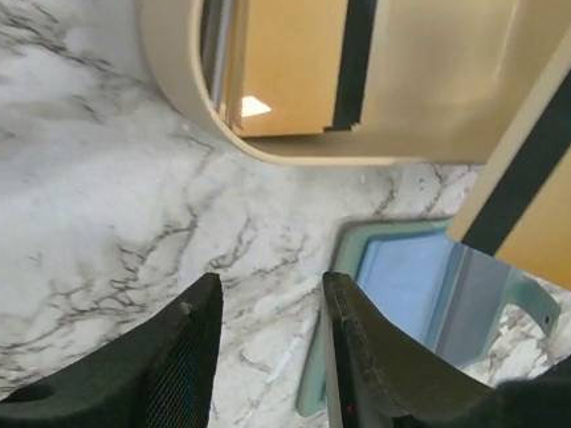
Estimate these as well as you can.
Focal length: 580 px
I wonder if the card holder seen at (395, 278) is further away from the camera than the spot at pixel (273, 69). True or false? True
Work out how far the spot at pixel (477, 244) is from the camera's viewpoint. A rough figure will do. 19 cm
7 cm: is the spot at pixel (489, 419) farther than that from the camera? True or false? False
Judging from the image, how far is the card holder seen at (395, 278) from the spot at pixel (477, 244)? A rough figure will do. 10 cm
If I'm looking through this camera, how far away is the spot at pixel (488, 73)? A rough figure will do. 27 cm
